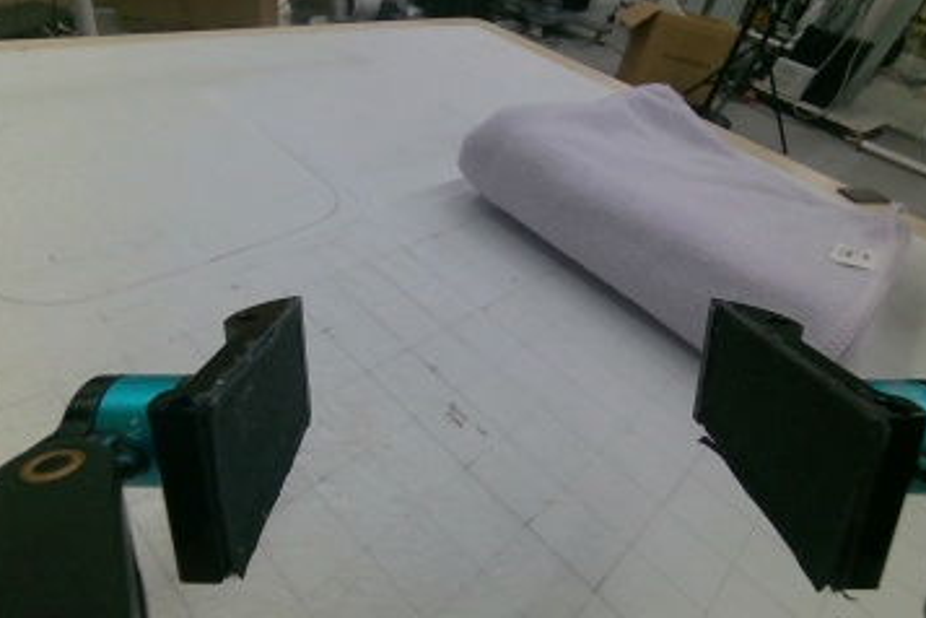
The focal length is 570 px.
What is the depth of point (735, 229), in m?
0.248
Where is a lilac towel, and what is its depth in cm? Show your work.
Position in the image: (693, 227)
Edge pixels: (492, 117), (869, 314)
Apparent size = sqrt((869 - 492)**2 + (314 - 117)**2) = 425 px
Physical size ~ 17.5 cm
Depth = focal length * physical size / apparent size = 570 * 17.5 / 425 = 23.5 cm
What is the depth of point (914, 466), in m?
0.063
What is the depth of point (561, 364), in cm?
21.4
